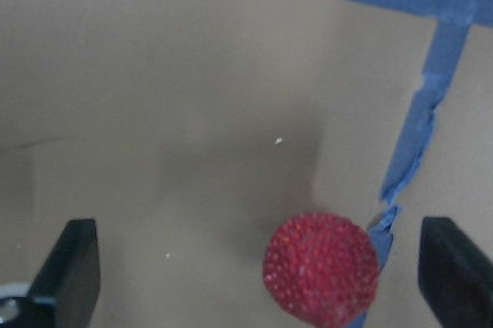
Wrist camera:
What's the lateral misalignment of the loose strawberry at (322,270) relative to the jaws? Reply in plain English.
The TCP must translate sideways to align with the loose strawberry at (322,270), by 1.7 cm to the right.

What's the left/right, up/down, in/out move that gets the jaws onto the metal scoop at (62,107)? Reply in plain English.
I can't see the metal scoop here.

